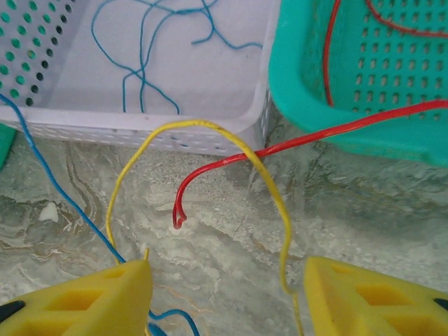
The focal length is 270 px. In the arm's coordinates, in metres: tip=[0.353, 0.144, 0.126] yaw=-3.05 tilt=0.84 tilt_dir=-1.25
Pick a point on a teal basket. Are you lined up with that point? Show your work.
Teal basket: pixel (385, 69)
Where the gripper would land if lowered vertically: (266, 271)
Offset right in the image ≈ 0.105 m
Offset up in the image ≈ 0.145 m
Image right, in the arm's axes = (cos(yaw), sin(yaw)) = (cos(-3.05), sin(-3.05)) = (-0.996, -0.091)
Image up, in the arm's axes = (-sin(yaw), cos(yaw)) = (0.091, -0.996)
Move = offset right × image right + offset up × image up = 0.105 × (-0.996, -0.091) + 0.145 × (0.091, -0.996) = (-0.091, -0.154) m
New position = tip + move = (0.353, 0.144) + (-0.091, -0.154) = (0.262, -0.010) m
Length of the move = √((-0.091)² + (-0.154)²) = 0.179 m
Lined up (within 0.02 m)? 0.179 ≥ 0.02, so no
